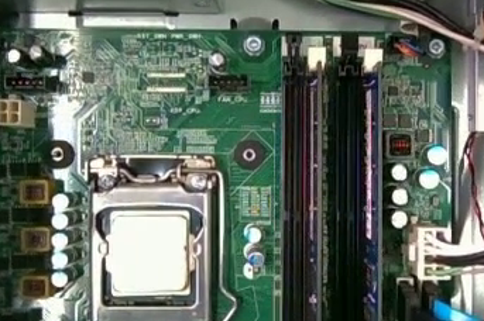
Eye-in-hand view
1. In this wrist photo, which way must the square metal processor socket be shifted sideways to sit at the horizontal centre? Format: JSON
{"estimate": "right"}
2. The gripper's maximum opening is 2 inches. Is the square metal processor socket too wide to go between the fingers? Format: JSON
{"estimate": false}
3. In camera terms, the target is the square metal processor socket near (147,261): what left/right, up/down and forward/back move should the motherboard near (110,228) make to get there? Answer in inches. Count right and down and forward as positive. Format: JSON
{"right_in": 0.6, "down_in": 0.5, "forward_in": 0.0}
